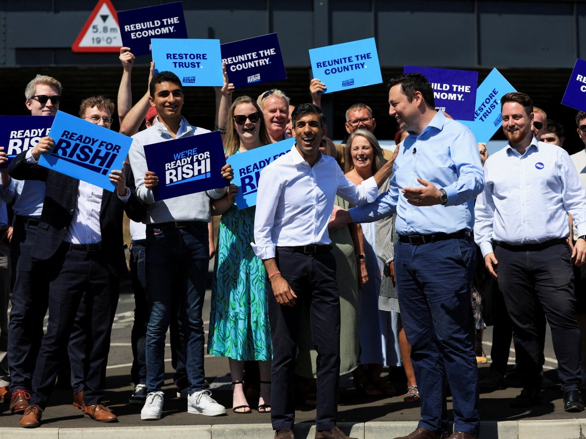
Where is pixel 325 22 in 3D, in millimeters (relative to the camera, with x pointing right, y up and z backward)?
(714, 4265, -17234)

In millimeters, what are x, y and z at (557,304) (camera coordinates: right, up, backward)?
(2073, -669, -6228)

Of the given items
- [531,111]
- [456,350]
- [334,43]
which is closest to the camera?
[456,350]

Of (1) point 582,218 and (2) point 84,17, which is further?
(2) point 84,17

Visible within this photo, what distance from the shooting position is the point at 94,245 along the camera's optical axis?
6.28m

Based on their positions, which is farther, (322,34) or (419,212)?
(322,34)

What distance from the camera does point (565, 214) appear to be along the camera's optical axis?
20.7ft

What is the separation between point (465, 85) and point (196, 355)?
3.53m

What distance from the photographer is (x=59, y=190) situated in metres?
6.28

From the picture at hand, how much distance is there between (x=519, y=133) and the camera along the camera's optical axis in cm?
637

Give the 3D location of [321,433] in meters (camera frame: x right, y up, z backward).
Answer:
(0.19, -1.49, -5.51)

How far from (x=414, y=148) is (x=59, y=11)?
13905 mm

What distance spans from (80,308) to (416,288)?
2.66 metres

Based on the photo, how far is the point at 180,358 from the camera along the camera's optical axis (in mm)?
7060

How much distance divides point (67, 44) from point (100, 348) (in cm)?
1283

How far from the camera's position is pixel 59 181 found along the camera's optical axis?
6283mm

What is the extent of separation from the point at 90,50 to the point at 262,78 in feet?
33.9

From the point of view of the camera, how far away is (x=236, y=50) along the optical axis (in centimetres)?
785

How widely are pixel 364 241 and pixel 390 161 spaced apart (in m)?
0.93

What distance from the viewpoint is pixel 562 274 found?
6224 millimetres

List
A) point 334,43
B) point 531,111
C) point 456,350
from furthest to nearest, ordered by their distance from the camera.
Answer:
1. point 334,43
2. point 531,111
3. point 456,350

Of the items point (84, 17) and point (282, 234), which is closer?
point (282, 234)

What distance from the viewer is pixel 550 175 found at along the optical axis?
6.26 metres
